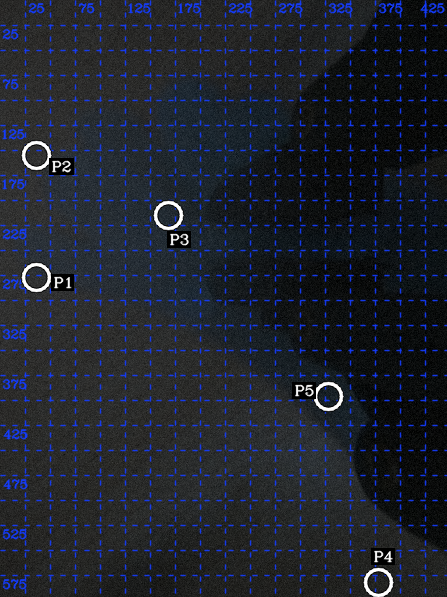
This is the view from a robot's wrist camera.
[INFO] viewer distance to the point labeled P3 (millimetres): 90
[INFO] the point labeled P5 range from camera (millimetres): 100
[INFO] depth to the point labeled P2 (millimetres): 130
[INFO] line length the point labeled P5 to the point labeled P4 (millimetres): 58
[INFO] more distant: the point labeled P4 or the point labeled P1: point labeled P1
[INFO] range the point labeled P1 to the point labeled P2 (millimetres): 40
